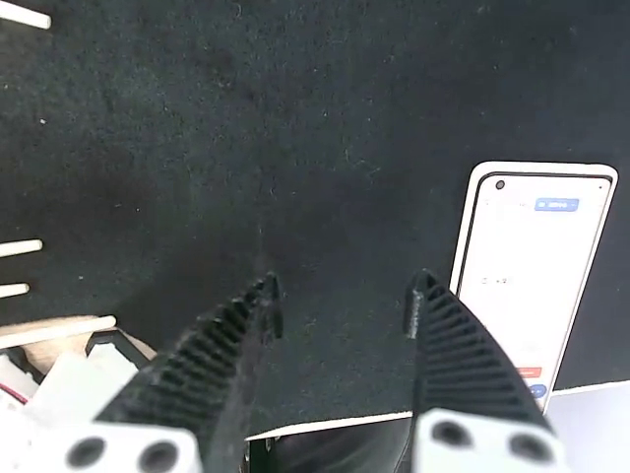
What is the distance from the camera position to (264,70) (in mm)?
204

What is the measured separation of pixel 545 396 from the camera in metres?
0.302

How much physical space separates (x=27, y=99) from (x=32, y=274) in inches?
3.45

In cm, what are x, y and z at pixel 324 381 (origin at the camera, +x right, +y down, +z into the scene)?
(0.9, 9.3, 27.7)

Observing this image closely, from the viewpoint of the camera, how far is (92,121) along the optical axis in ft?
0.670

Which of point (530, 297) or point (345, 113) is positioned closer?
point (345, 113)

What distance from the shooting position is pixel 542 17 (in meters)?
0.211

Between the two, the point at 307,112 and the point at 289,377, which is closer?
the point at 307,112

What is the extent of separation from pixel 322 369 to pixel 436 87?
173mm

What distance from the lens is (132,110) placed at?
0.204m

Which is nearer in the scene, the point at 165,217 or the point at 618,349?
the point at 165,217

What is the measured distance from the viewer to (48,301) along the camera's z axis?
0.773 feet

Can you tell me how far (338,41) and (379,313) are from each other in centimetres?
15.0

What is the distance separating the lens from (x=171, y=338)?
254mm

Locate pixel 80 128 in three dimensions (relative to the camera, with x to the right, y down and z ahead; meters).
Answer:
(-0.104, -0.047, 0.205)

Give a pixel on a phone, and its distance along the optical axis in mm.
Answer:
(533, 275), 264 mm

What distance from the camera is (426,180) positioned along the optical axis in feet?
0.768

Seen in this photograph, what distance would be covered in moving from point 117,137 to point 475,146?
17.6 centimetres
